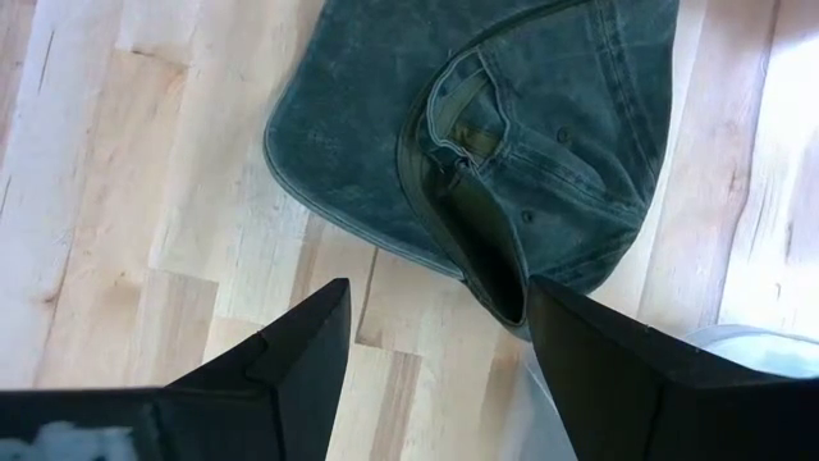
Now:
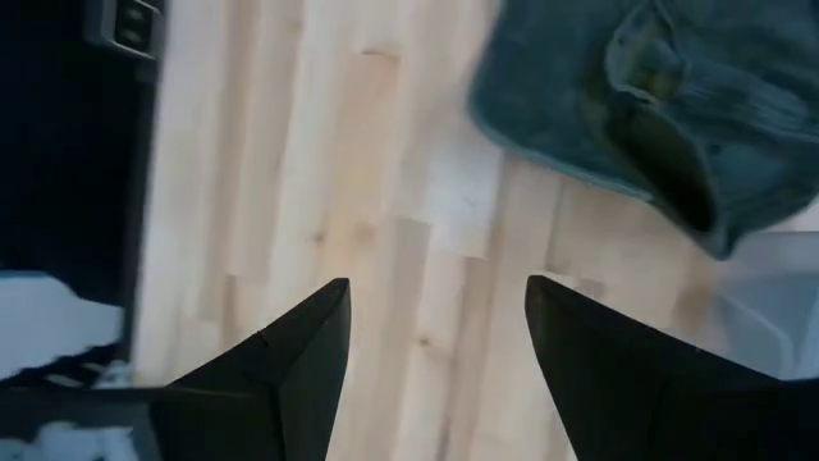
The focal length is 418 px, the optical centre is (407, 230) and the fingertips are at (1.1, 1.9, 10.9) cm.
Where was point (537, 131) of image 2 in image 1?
[345, 184]
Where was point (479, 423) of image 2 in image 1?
out of view
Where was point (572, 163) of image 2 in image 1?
[380, 229]
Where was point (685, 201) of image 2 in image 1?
[497, 274]
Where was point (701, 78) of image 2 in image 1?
[519, 142]
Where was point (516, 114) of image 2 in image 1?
[321, 160]
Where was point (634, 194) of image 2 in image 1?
[445, 270]
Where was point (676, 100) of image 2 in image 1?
[495, 161]
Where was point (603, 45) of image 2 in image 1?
[425, 91]
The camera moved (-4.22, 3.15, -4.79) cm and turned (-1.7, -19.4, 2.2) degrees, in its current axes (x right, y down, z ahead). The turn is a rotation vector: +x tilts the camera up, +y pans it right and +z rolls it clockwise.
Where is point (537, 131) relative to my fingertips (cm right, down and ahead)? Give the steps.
Match in image 1: (345, 184)
Lens distortion: small
With the camera's turn undone = (345, 184) rotated by (1.7, 19.4, -2.2) degrees = (486, 171)
Parallax in x = 486 − 537 = -51 px
Pixels from centre = 486 − 407 = 79 px
Depth = (focal length × move right − pixels from centre × move ahead) / parallax = (418 × (-4.22) − 79 × (-4.79)) / (-51) = (-1763.96 − (-378.41)) / (-51) = -1385.55 / (-51) = 27.2 cm
Right of the camera = (x − centre x) × depth / focal length = (537 − 407) × 27.2 / 418 = 8.5 cm
Down from the camera = (y − centre y) × depth / focal length = (131 − 230) × 27.2 / 418 = -6.4 cm
From the fingertips = (right, down, depth) − fingertips = (8.5, -6.4, 27.2) − (1.1, 1.9, 10.9) = (7.4, -8.3, 16.3) cm
Would the fingertips close on that exact spot? no
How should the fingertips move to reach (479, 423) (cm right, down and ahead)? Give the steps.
Match in image 1: out of view, so can't triangulate
Depth ≈ 32.0 cm
Right of the camera ≈ 5.6 cm
Down from the camera ≈ 14.9 cm
From the fingertips = (right, down, depth) − fingertips = (5.6, 14.9, 32.0) − (1.1, 1.9, 10.9) = (4.5, 13.0, 21.1) cm
Would the fingertips close on that exact spot? no
